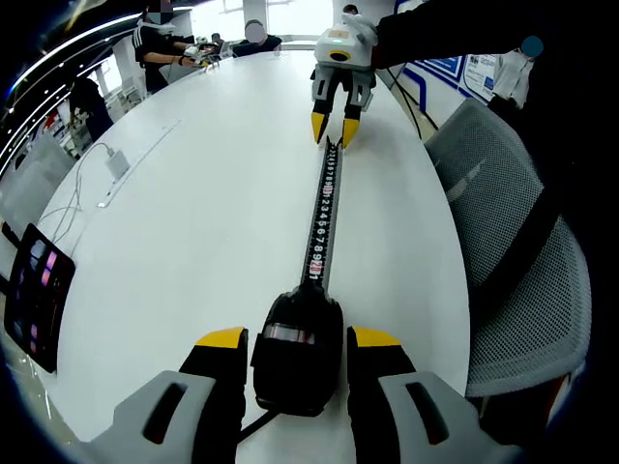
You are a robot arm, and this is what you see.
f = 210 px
Prompt: What's the depth to the surface at (312, 224)? (in meters) Return JSON.
Response: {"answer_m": 0.226}

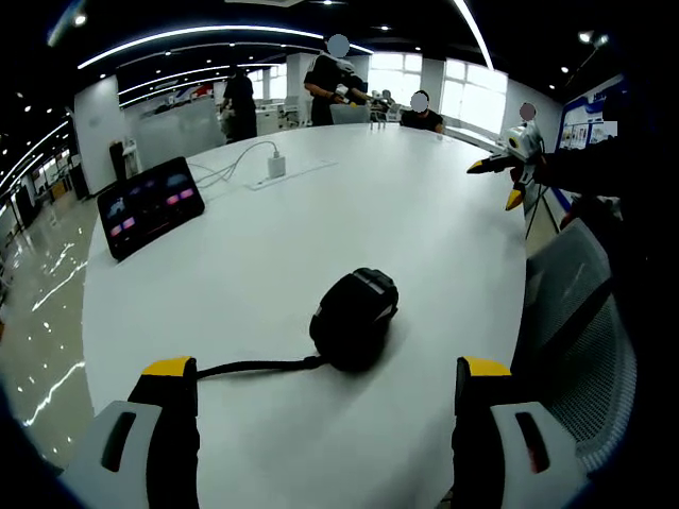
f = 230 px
Prompt: What's the depth to the surface at (292, 87)? (in meters) Return JSON.
Response: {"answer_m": 4.736}

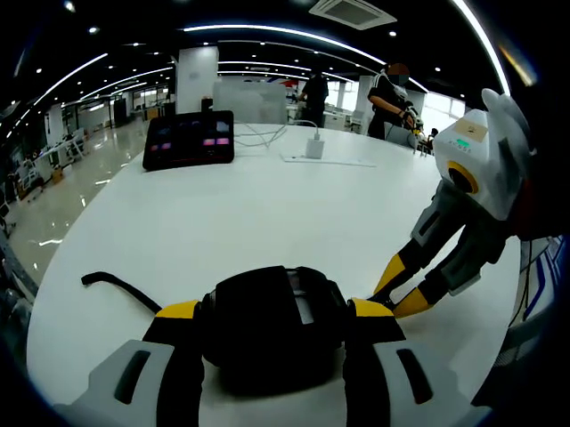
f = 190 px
Prompt: What's the depth to the surface at (195, 204)? (in meters) Return JSON.
Response: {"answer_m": 0.280}

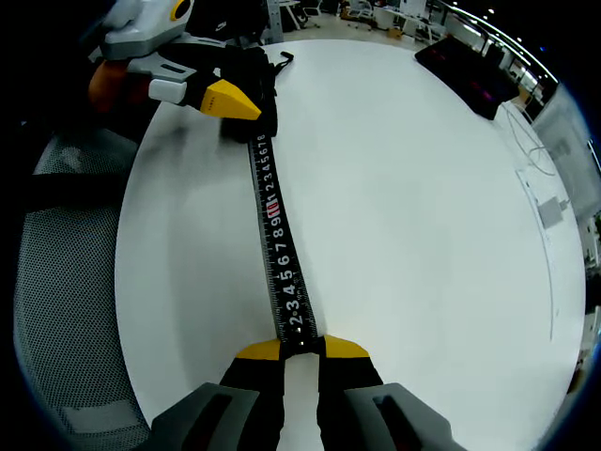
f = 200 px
Prompt: What's the depth to the surface at (192, 381)? (in meters) Return JSON.
Response: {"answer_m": 0.115}

